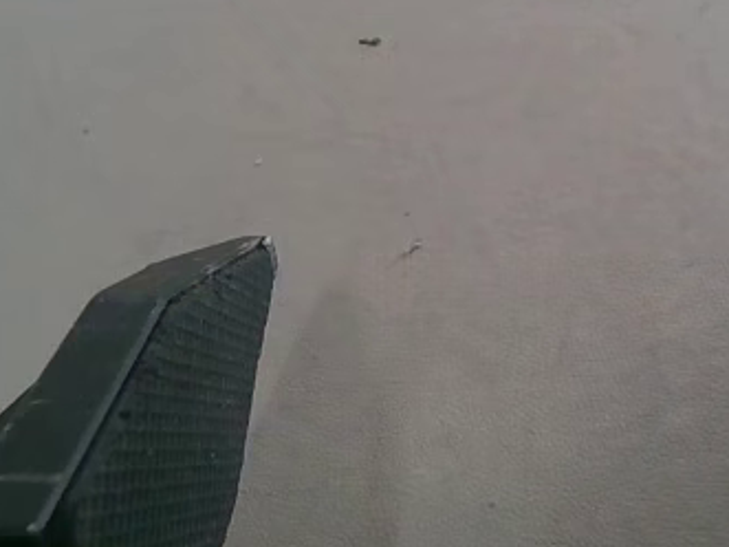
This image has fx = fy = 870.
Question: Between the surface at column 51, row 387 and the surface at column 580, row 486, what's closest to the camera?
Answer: surface at column 51, row 387

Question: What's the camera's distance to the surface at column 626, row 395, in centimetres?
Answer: 10.0

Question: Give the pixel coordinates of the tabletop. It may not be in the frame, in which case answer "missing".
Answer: column 542, row 20

